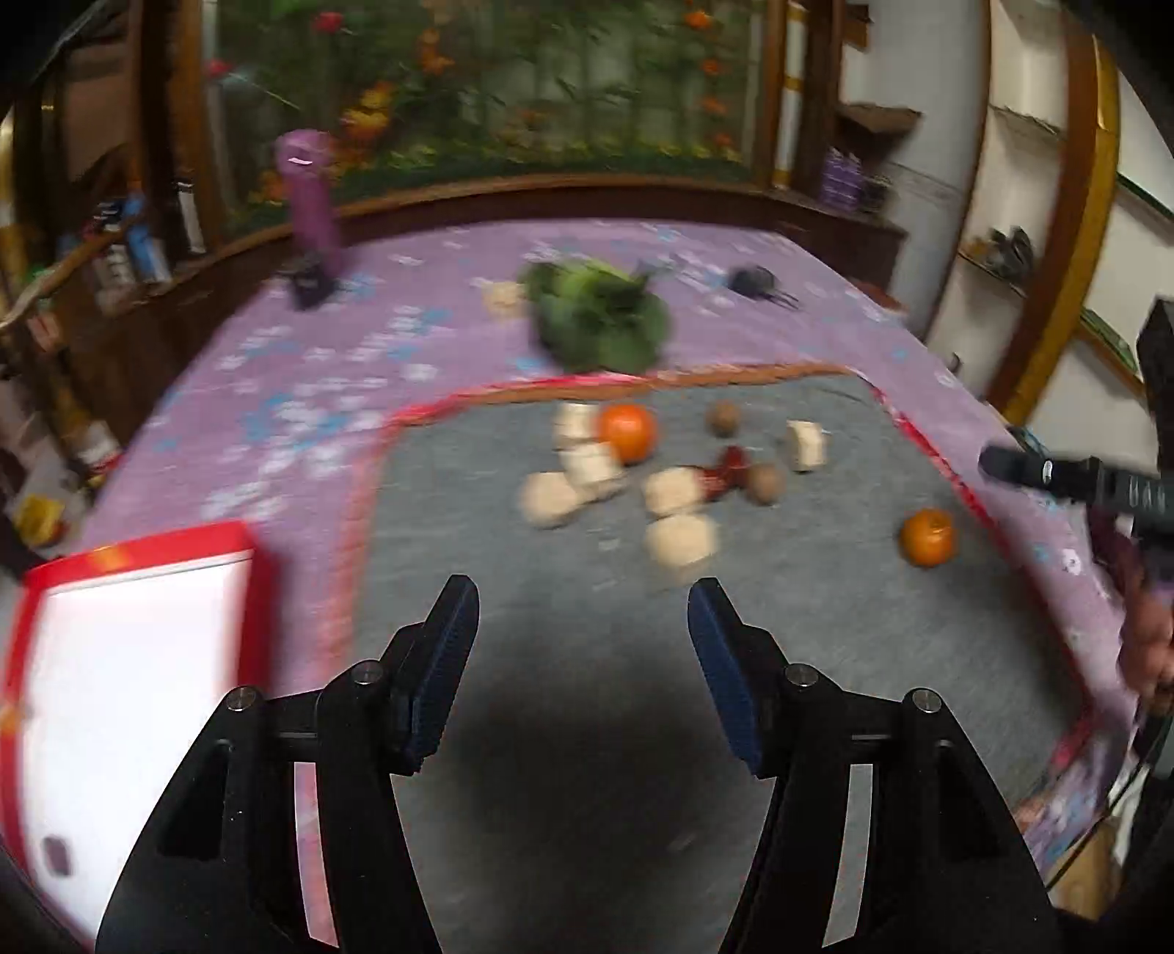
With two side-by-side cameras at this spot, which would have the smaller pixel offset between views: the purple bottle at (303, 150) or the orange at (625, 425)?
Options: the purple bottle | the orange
the purple bottle

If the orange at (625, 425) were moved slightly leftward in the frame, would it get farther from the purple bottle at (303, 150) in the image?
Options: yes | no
no

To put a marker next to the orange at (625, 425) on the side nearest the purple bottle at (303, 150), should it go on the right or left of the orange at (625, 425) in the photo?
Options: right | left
left

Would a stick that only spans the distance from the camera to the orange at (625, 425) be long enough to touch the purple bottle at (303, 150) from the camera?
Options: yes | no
no

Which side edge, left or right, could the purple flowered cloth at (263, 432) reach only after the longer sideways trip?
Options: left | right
right

